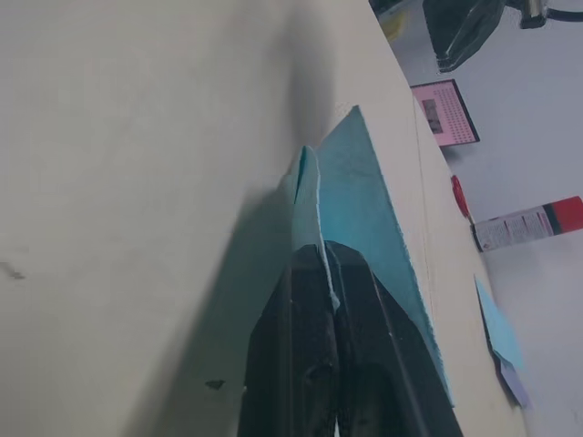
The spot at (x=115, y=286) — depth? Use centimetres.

approximately 7.9 cm

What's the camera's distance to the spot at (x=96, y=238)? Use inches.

approximately 3.1 in

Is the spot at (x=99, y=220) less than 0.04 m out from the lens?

no

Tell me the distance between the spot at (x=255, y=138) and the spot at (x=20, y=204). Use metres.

approximately 0.093 m

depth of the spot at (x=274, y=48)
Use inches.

approximately 7.5 in

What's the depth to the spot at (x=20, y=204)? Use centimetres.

approximately 6.9 cm

